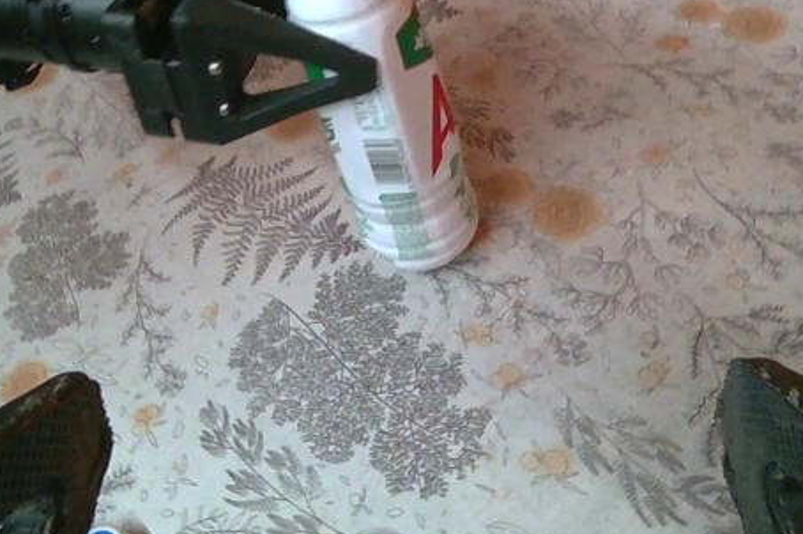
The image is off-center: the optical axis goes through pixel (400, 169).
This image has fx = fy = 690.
[request] How far is the uncapped white bottle from the closed-fingertip point along each camera axis (x right, y down, z forward)? Report x, y, z in mm, measured from the fingertips.
[reply] [-4, -47, 217]
